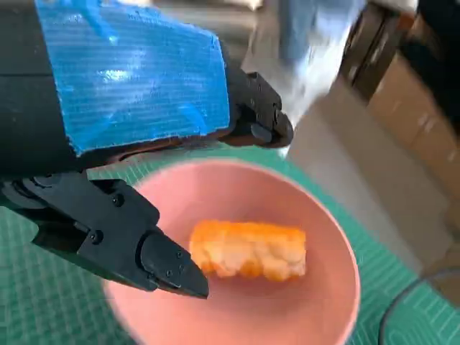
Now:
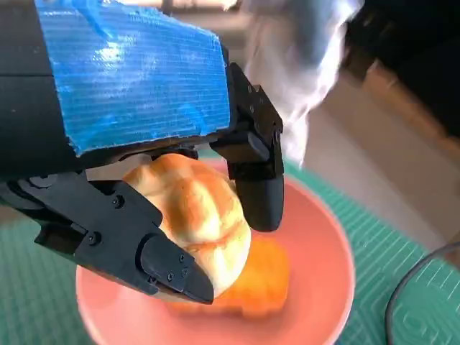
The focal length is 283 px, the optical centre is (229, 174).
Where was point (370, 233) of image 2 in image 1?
[367, 251]
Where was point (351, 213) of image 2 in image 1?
[351, 230]
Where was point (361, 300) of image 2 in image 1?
hidden
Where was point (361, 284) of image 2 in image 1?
hidden
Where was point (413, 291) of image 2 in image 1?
[401, 311]
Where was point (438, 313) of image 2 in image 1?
[421, 335]
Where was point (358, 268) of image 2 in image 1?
hidden
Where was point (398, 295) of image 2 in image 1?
[387, 313]
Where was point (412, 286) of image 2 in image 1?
[400, 306]
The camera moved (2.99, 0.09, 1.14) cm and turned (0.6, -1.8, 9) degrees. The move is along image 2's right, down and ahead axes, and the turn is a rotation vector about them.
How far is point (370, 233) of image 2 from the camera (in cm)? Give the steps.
Match in image 1: (367, 251)
Lens distortion: small
Without the rotation = (367, 251) rotated by (-0.6, 1.8, -9) degrees = (389, 232)
Shift in x = 389 − 370 = 19 px
Pixels from centre = 389 − 229 = 160 px
Depth = (focal length × move right − pixels from centre × move ahead) / shift = (283 × 2.99 − 160 × 1.14) / 19 = (846.17 − 182.4) / 19 = 663.77 / 19 = 34.9 cm
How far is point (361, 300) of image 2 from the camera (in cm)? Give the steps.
Match in image 1: hidden, so can't triangulate
Depth ≈ 28.0 cm
